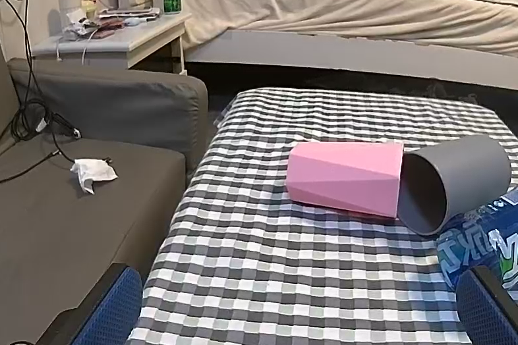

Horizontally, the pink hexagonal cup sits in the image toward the right.
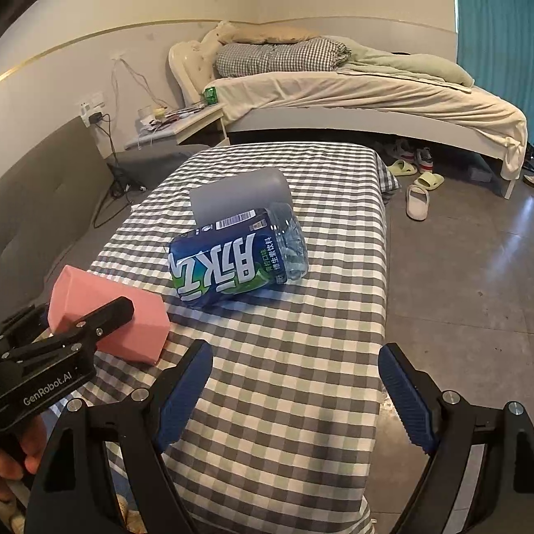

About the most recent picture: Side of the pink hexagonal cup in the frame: left.
